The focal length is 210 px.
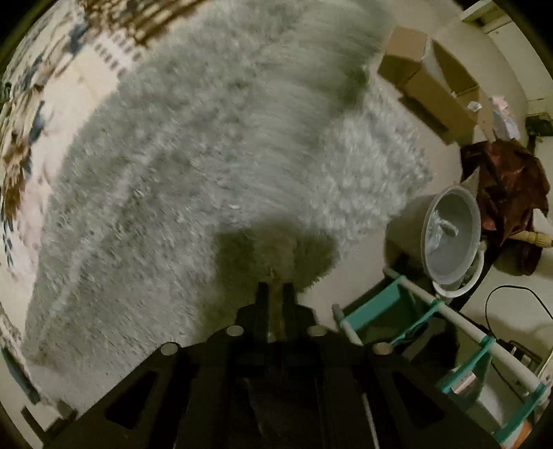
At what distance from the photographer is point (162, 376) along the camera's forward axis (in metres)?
0.048

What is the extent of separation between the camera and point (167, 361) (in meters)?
0.055

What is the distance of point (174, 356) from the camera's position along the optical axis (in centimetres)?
5.8

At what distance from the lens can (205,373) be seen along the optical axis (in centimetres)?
5.2

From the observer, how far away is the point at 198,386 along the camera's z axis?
0.152 ft
